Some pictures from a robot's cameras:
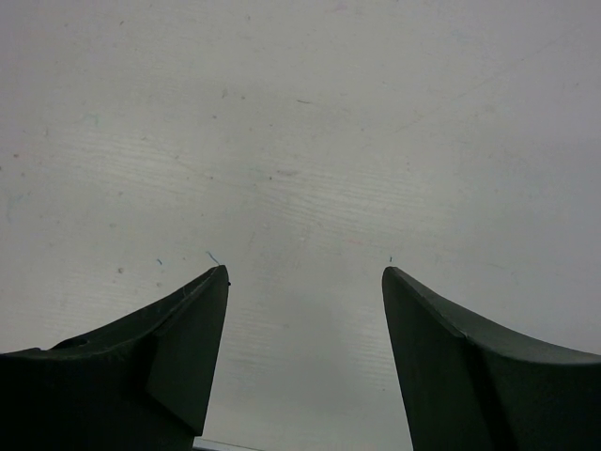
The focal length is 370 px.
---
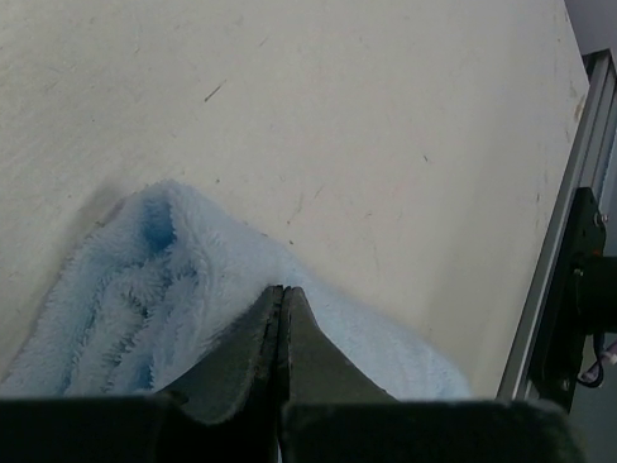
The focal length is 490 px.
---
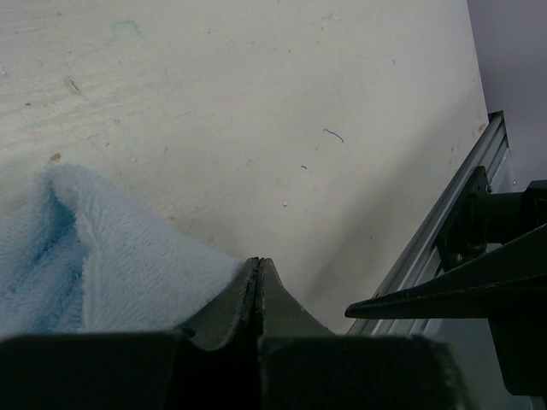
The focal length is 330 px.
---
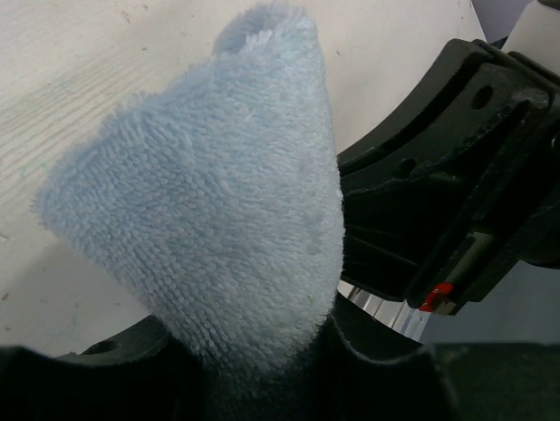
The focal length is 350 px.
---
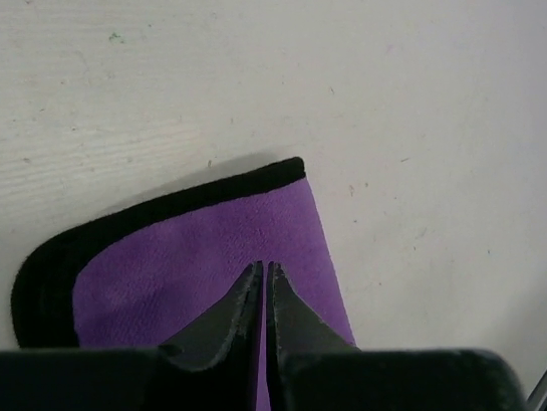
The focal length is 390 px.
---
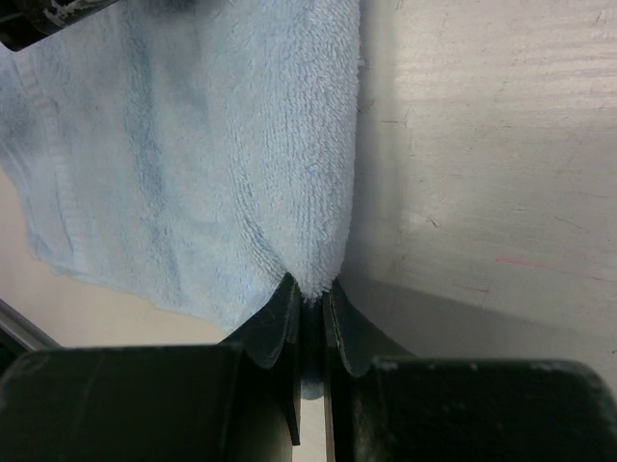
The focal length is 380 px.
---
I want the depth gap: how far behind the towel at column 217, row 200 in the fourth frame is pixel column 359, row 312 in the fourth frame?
Something like 2.8 cm.
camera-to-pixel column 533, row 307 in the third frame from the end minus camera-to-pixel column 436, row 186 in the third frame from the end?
By about 42.6 cm.
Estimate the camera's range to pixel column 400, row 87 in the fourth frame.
Looks like 37.9 cm.
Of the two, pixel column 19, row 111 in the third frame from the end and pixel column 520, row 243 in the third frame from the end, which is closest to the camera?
The nearer one is pixel column 520, row 243 in the third frame from the end.
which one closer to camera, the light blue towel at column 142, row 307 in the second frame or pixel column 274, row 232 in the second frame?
I'd say the light blue towel at column 142, row 307 in the second frame.
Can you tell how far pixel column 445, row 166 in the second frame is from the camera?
It's roughly 29.0 cm from the lens.
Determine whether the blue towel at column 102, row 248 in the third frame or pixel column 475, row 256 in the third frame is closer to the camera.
The closer one is the blue towel at column 102, row 248 in the third frame.
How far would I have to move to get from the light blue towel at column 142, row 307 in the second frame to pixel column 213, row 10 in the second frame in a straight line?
Just about 10.8 cm.
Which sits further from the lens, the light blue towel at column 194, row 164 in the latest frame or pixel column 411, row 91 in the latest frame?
That's the light blue towel at column 194, row 164 in the latest frame.
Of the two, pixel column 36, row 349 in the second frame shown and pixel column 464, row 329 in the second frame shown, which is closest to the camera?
Pixel column 36, row 349 in the second frame shown is nearer the lens.
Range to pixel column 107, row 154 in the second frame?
It's 14.8 cm away.
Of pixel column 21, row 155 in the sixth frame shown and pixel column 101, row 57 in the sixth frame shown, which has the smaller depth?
Pretty sure it's pixel column 101, row 57 in the sixth frame shown.
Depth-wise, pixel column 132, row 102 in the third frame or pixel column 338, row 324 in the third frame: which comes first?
Pixel column 132, row 102 in the third frame, I think.
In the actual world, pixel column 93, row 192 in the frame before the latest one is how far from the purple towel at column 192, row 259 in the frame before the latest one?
I get 5.1 cm.
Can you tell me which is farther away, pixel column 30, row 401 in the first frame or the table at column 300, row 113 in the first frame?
The more distant is the table at column 300, row 113 in the first frame.
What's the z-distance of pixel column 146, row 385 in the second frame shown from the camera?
Approximately 14.4 cm.
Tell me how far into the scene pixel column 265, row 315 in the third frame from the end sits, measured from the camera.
The camera is 7.3 cm from pixel column 265, row 315 in the third frame from the end.
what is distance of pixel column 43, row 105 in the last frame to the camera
Roughly 23.9 cm.
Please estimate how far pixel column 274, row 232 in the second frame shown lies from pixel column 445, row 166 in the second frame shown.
Just about 14.1 cm.
